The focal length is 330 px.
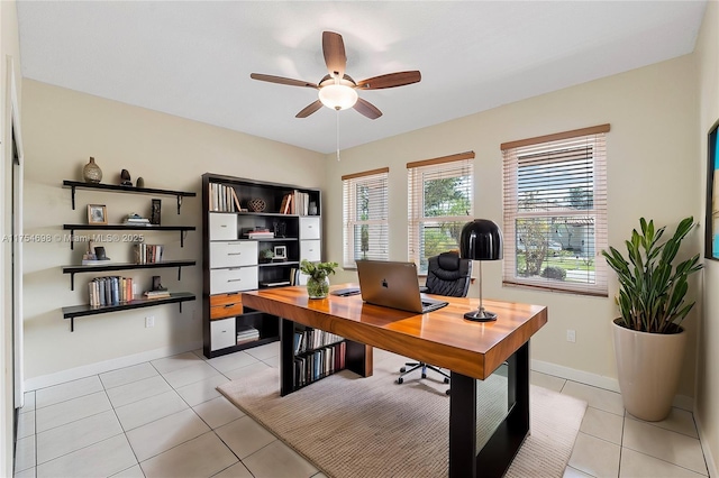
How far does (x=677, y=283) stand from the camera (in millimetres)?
2184

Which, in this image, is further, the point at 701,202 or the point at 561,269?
the point at 561,269

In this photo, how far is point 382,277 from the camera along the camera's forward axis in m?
1.93

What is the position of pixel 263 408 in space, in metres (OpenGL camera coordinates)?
(-0.70, -1.24, -2.38)

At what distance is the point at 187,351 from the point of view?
3652mm

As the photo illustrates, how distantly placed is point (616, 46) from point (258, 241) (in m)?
3.79

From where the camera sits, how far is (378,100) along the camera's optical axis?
3184 millimetres

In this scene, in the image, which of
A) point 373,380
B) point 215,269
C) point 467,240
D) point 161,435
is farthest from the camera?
point 215,269

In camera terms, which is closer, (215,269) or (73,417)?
(73,417)

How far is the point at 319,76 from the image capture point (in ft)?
8.90

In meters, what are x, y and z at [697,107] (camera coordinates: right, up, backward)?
(2.40, 0.94, -2.32)

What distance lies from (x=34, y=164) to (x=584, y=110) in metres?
4.74

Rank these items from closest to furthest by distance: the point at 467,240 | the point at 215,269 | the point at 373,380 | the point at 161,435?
the point at 467,240 → the point at 161,435 → the point at 373,380 → the point at 215,269

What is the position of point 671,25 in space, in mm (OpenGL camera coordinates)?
(1975, 1356, -2070)

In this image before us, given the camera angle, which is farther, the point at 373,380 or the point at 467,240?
the point at 373,380

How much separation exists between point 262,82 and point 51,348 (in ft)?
9.72

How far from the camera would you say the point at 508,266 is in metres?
3.32

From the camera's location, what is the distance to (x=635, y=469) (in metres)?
1.79

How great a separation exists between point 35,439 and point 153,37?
2.72m

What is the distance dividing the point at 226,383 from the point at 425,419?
5.63ft

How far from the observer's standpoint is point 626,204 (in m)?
2.65

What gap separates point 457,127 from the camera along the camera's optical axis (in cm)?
363

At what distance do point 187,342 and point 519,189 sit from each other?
392 centimetres
